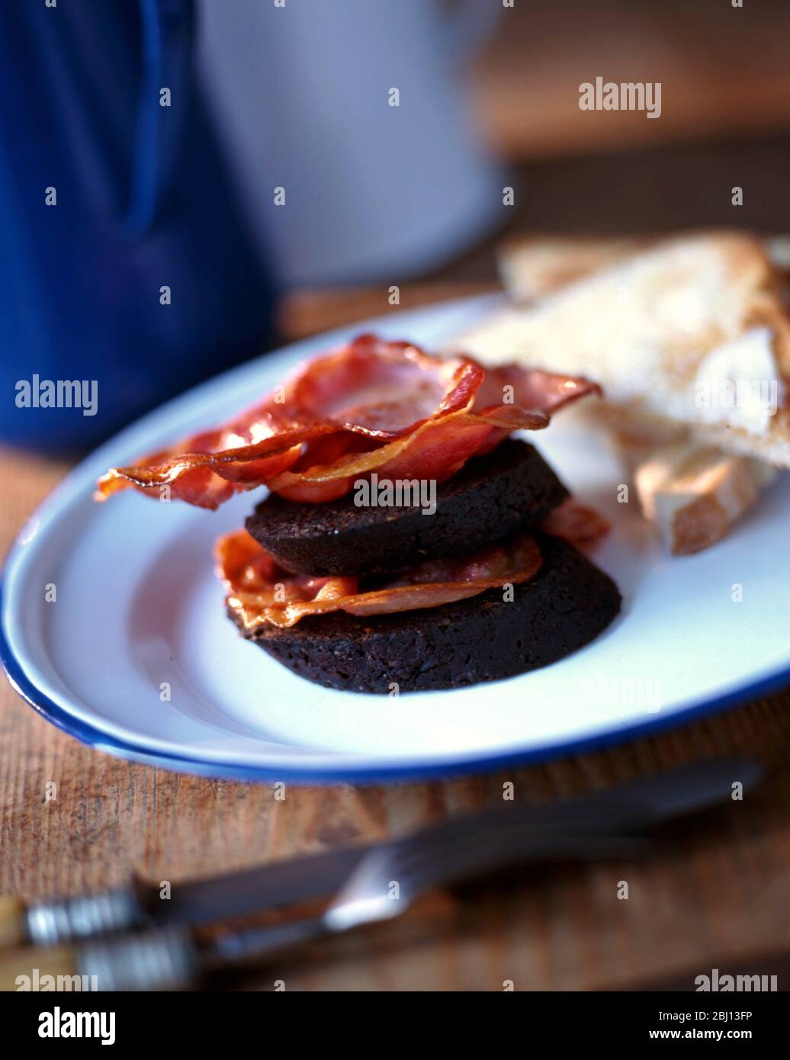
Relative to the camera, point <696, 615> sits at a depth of 35.0 cm.
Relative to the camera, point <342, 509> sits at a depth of 35.1 cm.
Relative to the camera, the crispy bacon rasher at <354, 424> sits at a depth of 35.8 cm.
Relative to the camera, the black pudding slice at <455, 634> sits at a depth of 34.5 cm.
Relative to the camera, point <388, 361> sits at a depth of 39.2 cm.
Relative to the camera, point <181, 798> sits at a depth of 33.2 cm.
